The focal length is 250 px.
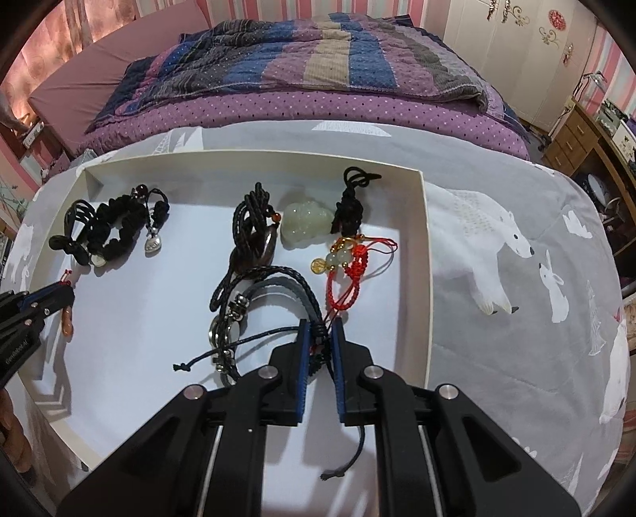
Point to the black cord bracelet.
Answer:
[274,302]

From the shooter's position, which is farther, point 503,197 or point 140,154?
point 140,154

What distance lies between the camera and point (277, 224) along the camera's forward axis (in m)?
0.150

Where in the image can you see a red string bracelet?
(354, 271)

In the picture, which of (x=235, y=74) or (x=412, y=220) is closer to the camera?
(x=412, y=220)

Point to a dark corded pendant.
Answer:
[254, 235]

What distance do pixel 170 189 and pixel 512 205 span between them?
29.8cm

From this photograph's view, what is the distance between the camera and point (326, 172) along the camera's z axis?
0.146 meters

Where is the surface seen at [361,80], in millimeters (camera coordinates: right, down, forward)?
(146, -611, 656)

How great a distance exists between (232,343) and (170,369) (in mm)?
50

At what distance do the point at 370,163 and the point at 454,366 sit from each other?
0.437ft

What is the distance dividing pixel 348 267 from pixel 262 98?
0.824 meters

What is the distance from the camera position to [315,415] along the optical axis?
0.112 metres

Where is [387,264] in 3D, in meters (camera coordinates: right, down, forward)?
(0.042, 0.002, 0.147)

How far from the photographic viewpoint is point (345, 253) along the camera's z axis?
0.138 meters

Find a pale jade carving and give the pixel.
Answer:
(306, 219)

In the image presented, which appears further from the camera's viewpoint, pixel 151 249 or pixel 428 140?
pixel 428 140

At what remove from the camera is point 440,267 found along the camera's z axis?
0.478 feet

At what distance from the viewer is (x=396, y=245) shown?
0.491ft

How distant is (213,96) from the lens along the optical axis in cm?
71.3

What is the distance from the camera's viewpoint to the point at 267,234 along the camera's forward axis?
0.450 feet
